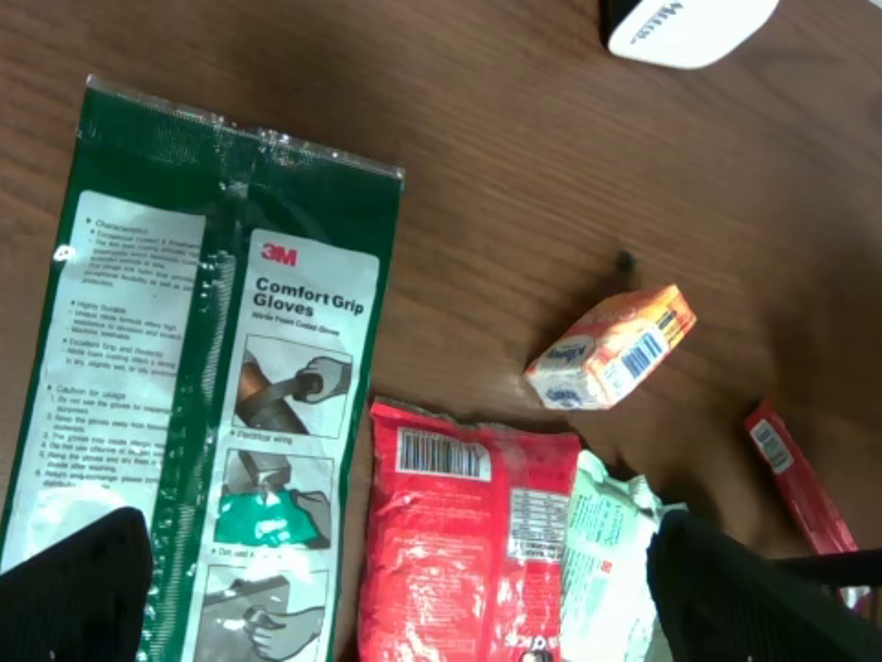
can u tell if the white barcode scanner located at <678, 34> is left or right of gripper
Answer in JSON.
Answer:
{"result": "right"}
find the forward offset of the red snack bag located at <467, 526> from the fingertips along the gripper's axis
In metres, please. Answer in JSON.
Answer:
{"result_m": 0.126}
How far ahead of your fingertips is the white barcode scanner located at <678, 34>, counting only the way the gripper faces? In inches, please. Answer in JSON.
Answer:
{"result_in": 12.0}
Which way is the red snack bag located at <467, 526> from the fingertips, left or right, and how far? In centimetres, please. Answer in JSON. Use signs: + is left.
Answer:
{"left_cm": -3.2}
